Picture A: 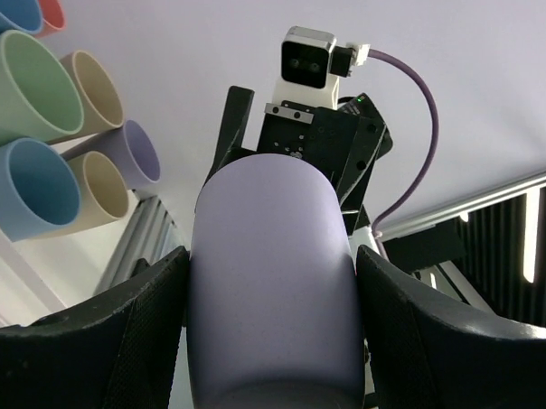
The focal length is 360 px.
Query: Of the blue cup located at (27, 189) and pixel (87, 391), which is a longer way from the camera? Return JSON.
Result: {"value": "blue cup located at (27, 189)"}
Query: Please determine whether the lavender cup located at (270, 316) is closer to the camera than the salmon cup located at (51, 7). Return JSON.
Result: {"value": true}
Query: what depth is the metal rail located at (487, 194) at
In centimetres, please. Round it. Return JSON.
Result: {"value_cm": 84}
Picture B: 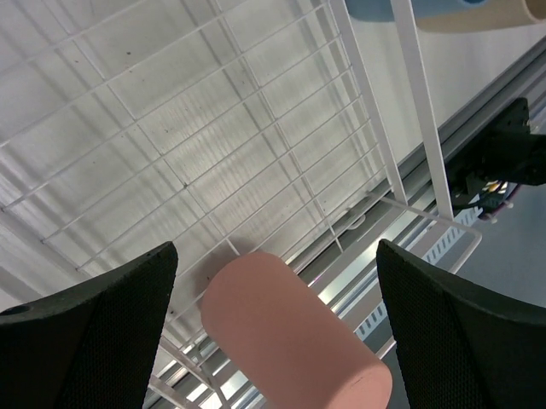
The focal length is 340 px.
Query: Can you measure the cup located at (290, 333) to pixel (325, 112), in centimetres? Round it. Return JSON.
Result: {"value_cm": 20}
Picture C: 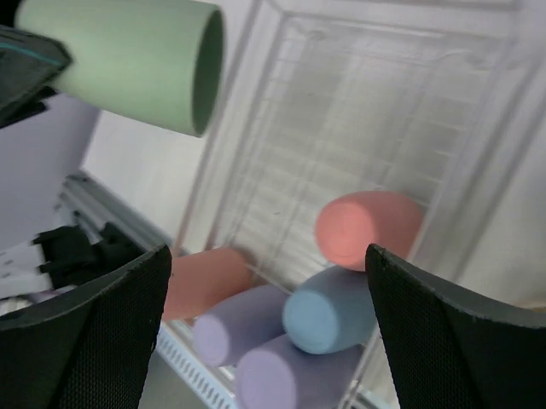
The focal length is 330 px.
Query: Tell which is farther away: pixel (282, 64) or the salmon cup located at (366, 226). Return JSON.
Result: {"value": "pixel (282, 64)"}
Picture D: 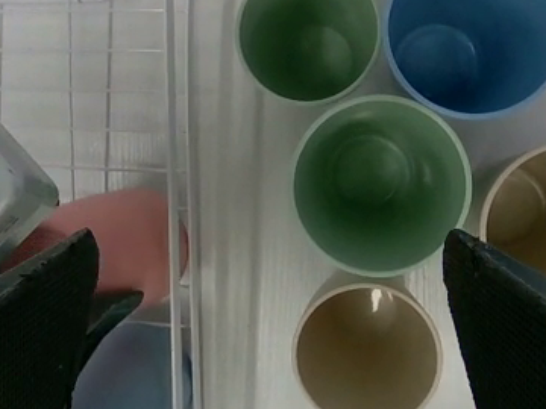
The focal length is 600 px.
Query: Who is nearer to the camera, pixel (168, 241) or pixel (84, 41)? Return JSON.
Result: {"value": "pixel (168, 241)"}
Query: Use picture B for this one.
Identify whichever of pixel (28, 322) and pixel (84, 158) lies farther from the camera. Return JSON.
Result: {"value": "pixel (84, 158)"}
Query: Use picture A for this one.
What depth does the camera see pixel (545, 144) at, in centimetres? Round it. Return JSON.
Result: {"value_cm": 79}
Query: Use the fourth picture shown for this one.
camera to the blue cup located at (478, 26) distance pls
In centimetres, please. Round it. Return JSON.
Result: {"value_cm": 36}
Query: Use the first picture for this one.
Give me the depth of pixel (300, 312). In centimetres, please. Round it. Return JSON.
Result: {"value_cm": 11}
